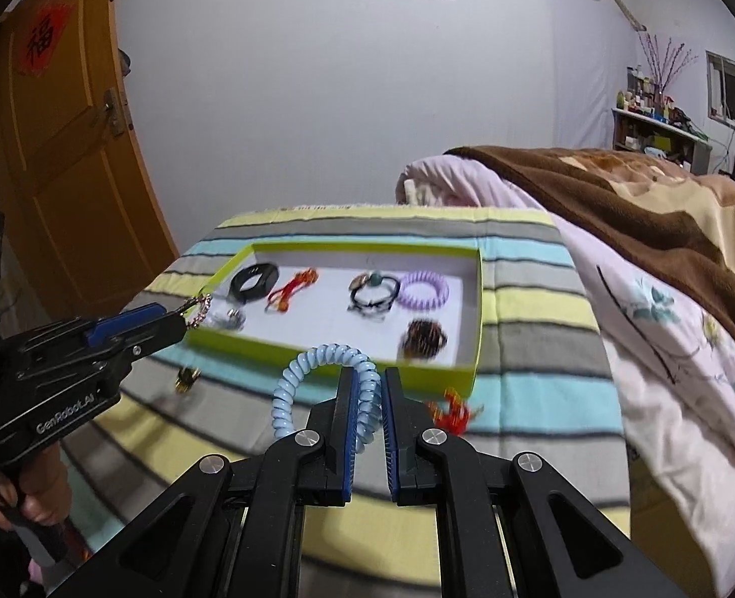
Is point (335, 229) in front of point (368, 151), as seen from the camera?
Yes.
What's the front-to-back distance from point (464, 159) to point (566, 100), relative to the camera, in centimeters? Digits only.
61.7
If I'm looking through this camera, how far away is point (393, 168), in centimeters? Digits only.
136.1
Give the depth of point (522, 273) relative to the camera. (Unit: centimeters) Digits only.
29.5
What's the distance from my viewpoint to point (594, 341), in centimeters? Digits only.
21.3
